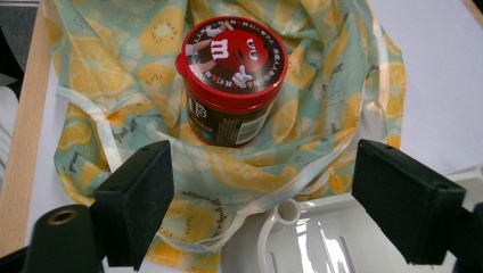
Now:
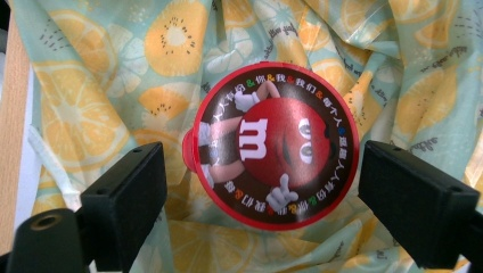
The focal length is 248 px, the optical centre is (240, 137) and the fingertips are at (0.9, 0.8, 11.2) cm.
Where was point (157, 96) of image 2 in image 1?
[151, 69]
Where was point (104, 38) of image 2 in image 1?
[110, 34]
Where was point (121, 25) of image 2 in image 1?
[122, 28]
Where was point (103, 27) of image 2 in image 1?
[110, 28]
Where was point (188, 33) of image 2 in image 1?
[171, 26]
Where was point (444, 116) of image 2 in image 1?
[344, 49]
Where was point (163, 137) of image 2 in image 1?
[157, 99]
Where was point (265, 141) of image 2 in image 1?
[227, 49]
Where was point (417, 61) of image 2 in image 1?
[330, 37]
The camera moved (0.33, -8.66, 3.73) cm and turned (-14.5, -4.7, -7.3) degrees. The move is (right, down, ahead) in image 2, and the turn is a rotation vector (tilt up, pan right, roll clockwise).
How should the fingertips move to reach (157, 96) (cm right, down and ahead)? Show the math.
Match in image 1: (151, 69)
Lens distortion: small
Corrected for the turn = (151, 69) rotated by (14.5, 4.7, 7.3) degrees = (179, -13)
Parallax in y = -13 - 96 = -109 px
Pixels from centre = -13 - 137 = -150 px
Depth = (focal length × move down - pixels from centre × move ahead) / parallax = (248 × (-8.66) - (-150) × 3.73) / (-109) = (-2147.68 - (-559.5)) / (-109) = -1588.18 / (-109) = 14.6 cm
Right of the camera = (x - centre x) × depth / focal length = (157 - 240) × 14.6 / 248 = -4.9 cm
Down from the camera = (y - centre y) × depth / focal length = (96 - 137) × 14.6 / 248 = -2.4 cm
From the fingertips = (right, down, depth) - fingertips = (-4.9, -2.4, 14.6) - (0.9, 0.8, 11.2) = (-5.8, -3.2, 3.4) cm
Between the fingers? no
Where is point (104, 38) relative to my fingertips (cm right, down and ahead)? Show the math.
Match in image 1: (110, 34)
Lens distortion: small
Corrected for the turn = (110, 34) rotated by (14.5, 4.7, 7.3) degrees = (136, -61)
Parallax in y = -61 - 38 = -99 px
Pixels from centre = -61 - 137 = -198 px
Depth = (focal length × move down - pixels from centre × move ahead) / parallax = (248 × (-8.66) - (-198) × 3.73) / (-99) = (-2147.68 - (-738.54)) / (-99) = -1409.14 / (-99) = 14.2 cm
Right of the camera = (x - centre x) × depth / focal length = (104 - 240) × 14.2 / 248 = -7.8 cm
Down from the camera = (y - centre y) × depth / focal length = (38 - 137) × 14.2 / 248 = -5.7 cm
From the fingertips = (right, down, depth) - fingertips = (-7.8, -5.7, 14.2) - (0.9, 0.8, 11.2) = (-8.7, -6.5, 3.0) cm
Between the fingers? no
